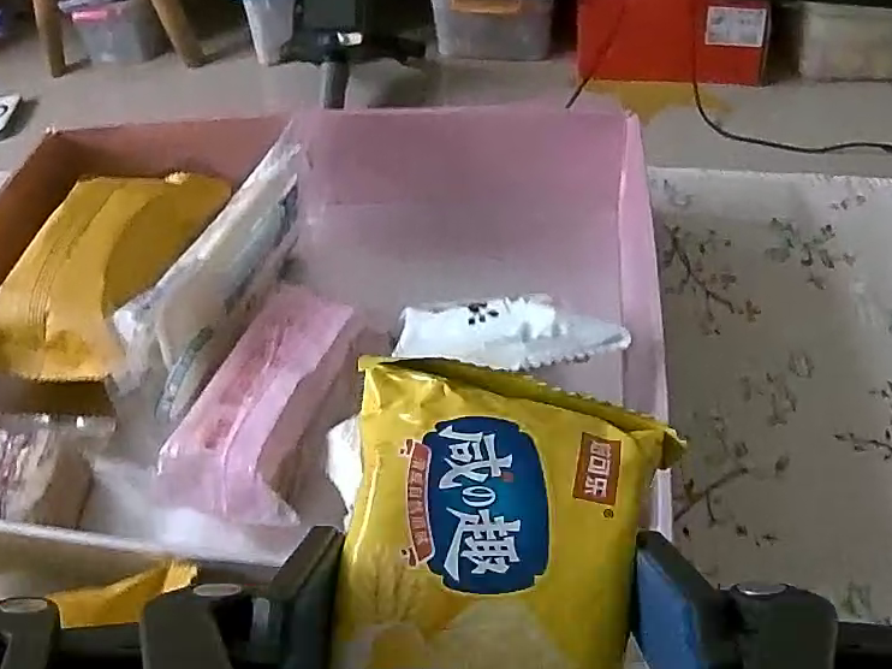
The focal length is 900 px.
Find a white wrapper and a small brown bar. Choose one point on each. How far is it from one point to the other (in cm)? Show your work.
White wrapper: pixel (507, 330), depth ≈ 23.6 cm
Small brown bar: pixel (25, 473), depth ≈ 24.4 cm
Gap across the image ≈ 15.2 cm
Depth gap = 24.4 − 23.6 = 0.8 cm
Total distance = √(gap across the image² + depth gap²) = √(15.2² + 0.8²) = 15.2 cm
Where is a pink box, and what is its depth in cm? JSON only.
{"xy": [640, 256], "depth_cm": 28.9}
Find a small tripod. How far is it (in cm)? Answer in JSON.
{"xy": [334, 53], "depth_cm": 92.0}
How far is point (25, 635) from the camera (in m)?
0.077
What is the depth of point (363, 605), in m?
0.117
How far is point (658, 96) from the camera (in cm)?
99.7
